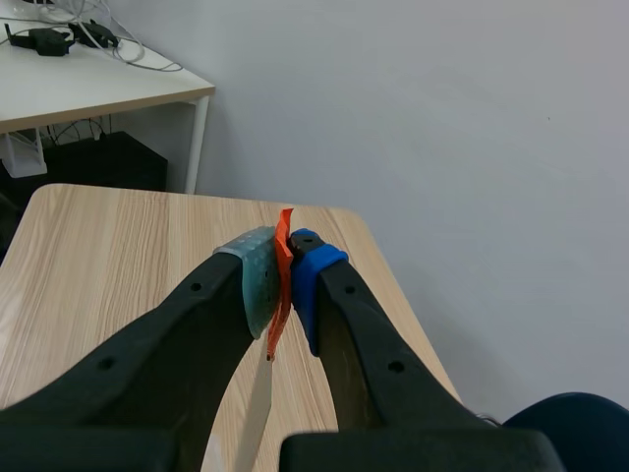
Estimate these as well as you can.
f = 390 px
- point (x=200, y=216) compared to point (x=233, y=432), nearer: Point (x=233, y=432).
- camera-to-point (x=40, y=221) distance: 56.1 cm.
- point (x=40, y=221) / point (x=200, y=216) distance: 23.5 cm.
- point (x=554, y=383) z distance from camera: 100.5 cm.
- nearest to cam (point (x=293, y=127)|point (x=487, y=72)): Point (x=487, y=72).
- point (x=383, y=253) distance from viewpoint: 110.3 cm.
